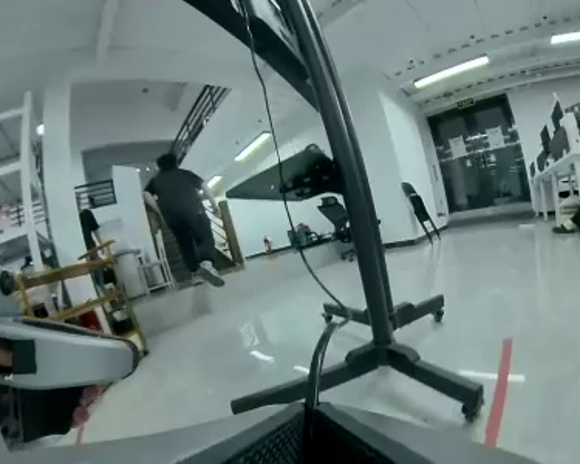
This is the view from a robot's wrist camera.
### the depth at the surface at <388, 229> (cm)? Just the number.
344.1

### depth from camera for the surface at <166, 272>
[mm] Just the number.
3392

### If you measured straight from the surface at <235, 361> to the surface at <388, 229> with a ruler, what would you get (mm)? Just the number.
3107

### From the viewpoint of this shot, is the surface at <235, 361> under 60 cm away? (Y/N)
N

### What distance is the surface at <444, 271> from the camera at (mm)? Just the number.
1510

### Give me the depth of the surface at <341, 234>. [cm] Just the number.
343.0

